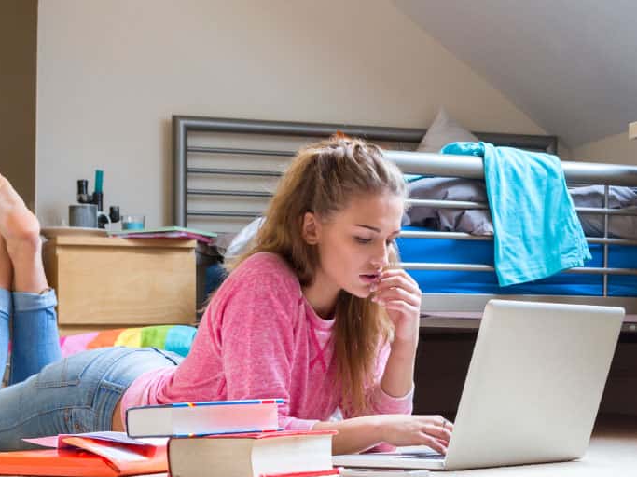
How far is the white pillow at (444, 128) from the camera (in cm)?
458.6
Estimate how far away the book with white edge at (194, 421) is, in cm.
149.3
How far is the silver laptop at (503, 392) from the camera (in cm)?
168.4
